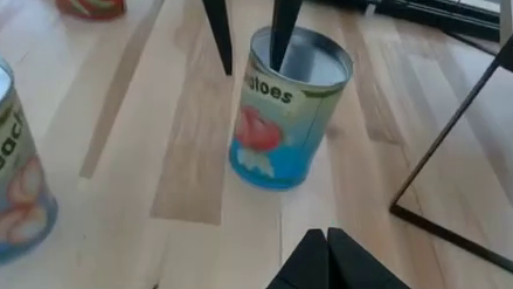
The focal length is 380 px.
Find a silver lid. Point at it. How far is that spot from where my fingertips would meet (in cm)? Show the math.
Where the fingertips would meet: at (318, 247), depth: about 10.9 cm
Silver lid: at (318, 64), depth: about 24.3 cm
Ahead = object depth - fingertip depth = 24.3 - 10.9 = 13.4 cm
Right of the fingertips: about 1.3 cm
Down from the fingertips: about -9.4 cm
Distance = sqrt(ahead^2 + right^2 + down^2) = sqrt(13.4^2 + 1.3^2 + (-9.4)^2) = 16.4 cm
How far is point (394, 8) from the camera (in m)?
0.56
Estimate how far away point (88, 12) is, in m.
0.37
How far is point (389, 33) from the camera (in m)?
0.53
